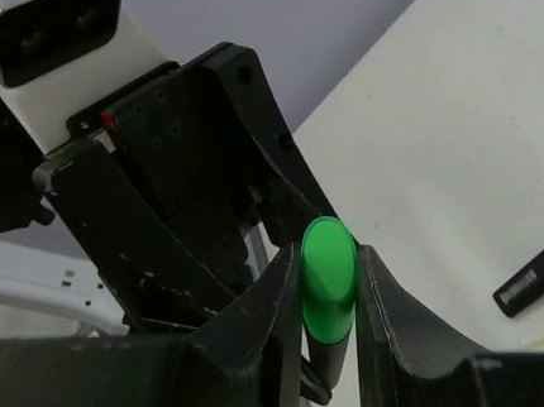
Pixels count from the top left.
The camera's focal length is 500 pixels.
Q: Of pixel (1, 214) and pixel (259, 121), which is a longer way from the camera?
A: pixel (1, 214)
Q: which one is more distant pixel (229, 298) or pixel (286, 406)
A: pixel (229, 298)
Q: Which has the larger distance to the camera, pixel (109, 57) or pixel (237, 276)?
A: pixel (237, 276)
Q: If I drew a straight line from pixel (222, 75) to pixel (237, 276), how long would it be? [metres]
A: ~0.097 meters
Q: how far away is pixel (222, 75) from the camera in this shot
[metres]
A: ~0.186 meters
